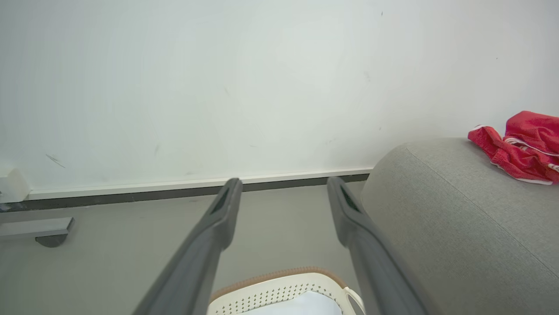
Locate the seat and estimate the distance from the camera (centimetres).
(x=446, y=218), 42.8cm
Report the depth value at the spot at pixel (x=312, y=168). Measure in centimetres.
84.6cm
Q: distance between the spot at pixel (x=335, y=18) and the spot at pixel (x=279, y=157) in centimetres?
44.5cm
